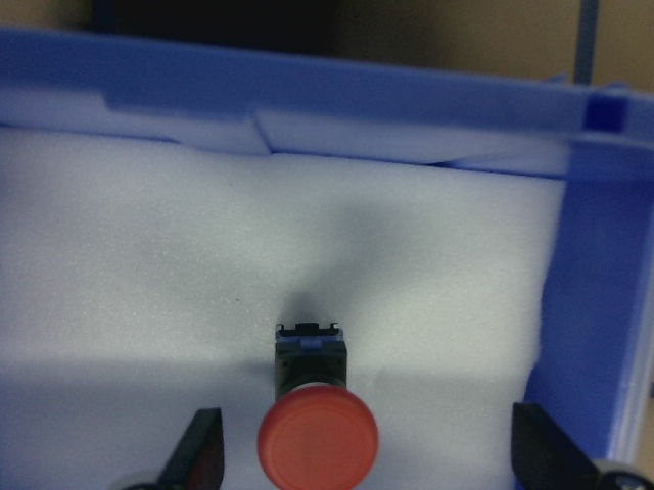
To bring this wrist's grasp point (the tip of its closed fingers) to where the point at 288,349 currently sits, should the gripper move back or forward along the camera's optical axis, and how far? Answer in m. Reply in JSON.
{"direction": "forward", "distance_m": 0.032}

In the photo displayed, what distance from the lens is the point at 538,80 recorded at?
244 mm

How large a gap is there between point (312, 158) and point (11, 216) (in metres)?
0.133

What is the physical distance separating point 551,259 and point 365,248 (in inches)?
3.58

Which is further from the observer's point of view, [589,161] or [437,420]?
[437,420]

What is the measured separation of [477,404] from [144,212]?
185 millimetres

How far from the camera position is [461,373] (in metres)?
0.235

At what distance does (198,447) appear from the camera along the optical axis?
121 millimetres

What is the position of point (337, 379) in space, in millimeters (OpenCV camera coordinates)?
(3, 52, 182)

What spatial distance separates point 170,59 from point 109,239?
13.4 centimetres

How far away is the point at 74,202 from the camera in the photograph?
207 mm

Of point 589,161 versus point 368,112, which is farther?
point 589,161

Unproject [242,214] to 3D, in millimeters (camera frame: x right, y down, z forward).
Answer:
(-39, -14, 215)

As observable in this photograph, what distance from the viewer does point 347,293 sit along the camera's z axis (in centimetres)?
22.4

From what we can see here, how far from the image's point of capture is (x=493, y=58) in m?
0.240

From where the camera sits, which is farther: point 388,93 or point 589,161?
point 589,161

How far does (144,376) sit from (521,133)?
7.53 inches

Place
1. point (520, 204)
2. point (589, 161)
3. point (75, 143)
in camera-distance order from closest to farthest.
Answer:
point (589, 161) < point (75, 143) < point (520, 204)

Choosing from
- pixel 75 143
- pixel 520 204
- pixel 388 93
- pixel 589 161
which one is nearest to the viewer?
pixel 388 93

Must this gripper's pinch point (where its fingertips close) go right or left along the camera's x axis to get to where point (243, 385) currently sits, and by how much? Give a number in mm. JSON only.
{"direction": "left", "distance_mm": 52}

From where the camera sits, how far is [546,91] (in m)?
0.105

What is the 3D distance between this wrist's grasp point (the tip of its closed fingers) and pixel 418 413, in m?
0.086

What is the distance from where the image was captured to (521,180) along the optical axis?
22.4cm

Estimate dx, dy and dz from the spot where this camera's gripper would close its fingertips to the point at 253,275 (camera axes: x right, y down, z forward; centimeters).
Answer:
(-4.6, -4.4, 5.9)

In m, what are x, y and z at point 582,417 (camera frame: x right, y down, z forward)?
(0.114, 0.077, 0.213)

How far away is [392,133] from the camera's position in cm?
11.9

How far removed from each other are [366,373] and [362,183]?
9.1 centimetres
